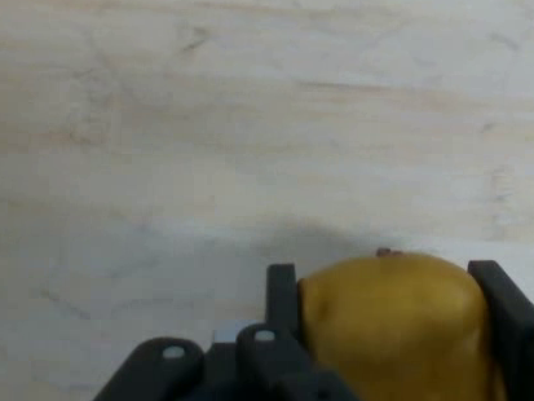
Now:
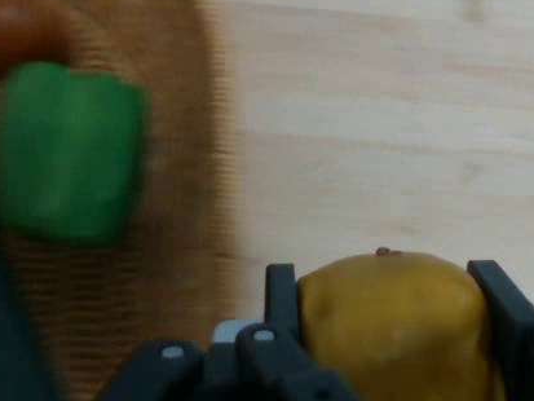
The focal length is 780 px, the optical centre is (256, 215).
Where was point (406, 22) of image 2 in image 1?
out of view
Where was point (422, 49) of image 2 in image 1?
out of view
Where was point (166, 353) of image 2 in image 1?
on the gripper
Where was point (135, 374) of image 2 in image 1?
on the gripper
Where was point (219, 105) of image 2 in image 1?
out of view
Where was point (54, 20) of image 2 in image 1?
out of view
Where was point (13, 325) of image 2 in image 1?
out of view
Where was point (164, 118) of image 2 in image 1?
out of view
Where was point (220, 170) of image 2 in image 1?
out of view
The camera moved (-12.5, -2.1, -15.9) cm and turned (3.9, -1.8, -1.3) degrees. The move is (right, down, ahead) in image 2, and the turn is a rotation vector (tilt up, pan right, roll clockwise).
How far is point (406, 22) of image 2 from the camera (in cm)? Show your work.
In image 1: out of view, so can't triangulate
Depth by eye: about 43.5 cm
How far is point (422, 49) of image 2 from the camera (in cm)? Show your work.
In image 1: out of view, so can't triangulate
Depth by eye: about 43.1 cm
